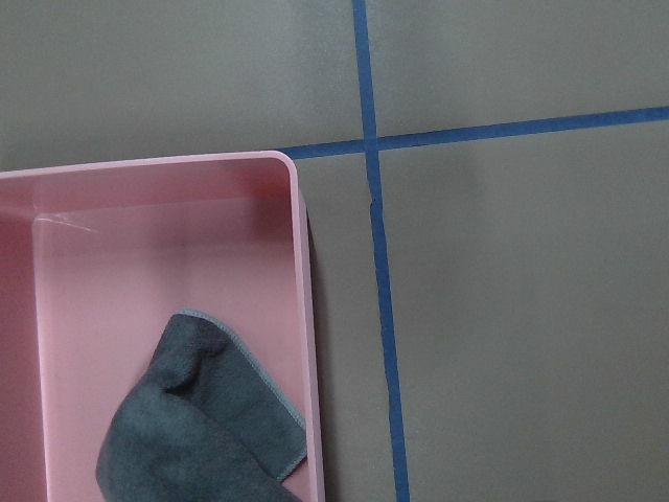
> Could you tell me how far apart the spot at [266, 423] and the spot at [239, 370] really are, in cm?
Taking depth into account, the spot at [266, 423] and the spot at [239, 370] are 4.4 centimeters apart.
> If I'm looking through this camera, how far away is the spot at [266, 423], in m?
The spot at [266, 423] appears at a camera distance of 0.368 meters.
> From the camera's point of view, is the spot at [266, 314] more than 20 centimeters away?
Yes.
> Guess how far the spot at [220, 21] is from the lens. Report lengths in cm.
The estimated depth of the spot at [220, 21] from the camera is 38.7 centimeters.
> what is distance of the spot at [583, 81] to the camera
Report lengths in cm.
The camera sees the spot at [583, 81] at a depth of 36.6 centimeters.
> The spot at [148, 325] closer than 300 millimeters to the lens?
No.
